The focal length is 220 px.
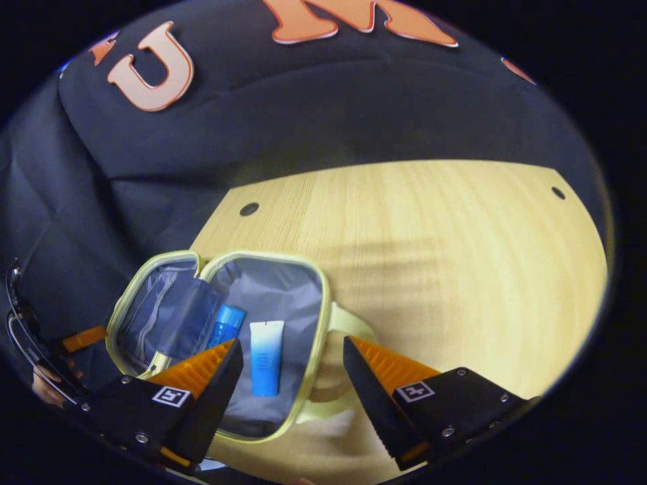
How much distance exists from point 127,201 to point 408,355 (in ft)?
2.86

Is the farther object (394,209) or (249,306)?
(394,209)

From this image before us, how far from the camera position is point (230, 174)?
520 millimetres

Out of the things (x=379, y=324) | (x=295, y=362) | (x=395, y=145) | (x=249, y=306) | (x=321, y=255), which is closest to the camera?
(x=295, y=362)

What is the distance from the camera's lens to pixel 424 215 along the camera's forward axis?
0.38m

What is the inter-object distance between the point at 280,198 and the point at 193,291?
0.33 meters

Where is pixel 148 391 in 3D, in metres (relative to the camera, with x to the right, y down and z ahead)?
(-0.071, 0.073, 0.047)

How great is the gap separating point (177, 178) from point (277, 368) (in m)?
0.62

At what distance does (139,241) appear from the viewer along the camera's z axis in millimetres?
583

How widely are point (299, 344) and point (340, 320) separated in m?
0.07

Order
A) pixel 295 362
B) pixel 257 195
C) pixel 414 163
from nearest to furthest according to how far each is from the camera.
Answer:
pixel 295 362
pixel 414 163
pixel 257 195

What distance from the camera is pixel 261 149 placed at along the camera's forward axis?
0.45 metres

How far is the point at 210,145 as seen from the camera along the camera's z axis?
428 millimetres

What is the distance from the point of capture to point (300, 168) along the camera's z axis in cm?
50.9

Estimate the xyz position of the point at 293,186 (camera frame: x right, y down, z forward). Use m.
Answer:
(-0.074, -0.165, 0.538)

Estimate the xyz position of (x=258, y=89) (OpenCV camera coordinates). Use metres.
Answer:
(-0.107, -0.339, 0.305)

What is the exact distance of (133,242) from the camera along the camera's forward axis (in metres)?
0.56

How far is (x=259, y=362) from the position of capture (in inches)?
9.05

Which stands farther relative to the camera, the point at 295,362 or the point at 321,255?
the point at 321,255

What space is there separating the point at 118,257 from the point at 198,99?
2.027ft

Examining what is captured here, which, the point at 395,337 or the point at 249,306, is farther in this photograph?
the point at 249,306

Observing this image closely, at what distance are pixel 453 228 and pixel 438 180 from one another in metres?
0.16

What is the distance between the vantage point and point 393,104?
1.055 ft
